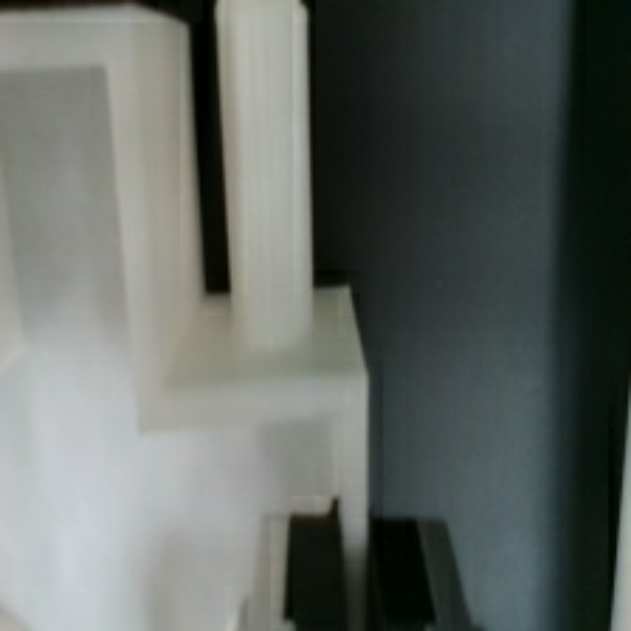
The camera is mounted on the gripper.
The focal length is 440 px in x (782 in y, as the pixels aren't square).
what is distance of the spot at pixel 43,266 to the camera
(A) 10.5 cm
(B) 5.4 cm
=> A
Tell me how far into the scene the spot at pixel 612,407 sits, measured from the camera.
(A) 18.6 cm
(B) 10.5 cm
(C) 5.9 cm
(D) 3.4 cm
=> B
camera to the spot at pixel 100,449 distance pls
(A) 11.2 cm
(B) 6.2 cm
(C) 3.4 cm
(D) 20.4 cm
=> A
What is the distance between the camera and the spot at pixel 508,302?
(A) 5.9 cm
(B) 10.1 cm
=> B
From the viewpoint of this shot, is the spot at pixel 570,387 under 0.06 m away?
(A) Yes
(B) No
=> B
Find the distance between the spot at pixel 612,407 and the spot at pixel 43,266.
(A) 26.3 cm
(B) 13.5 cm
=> B
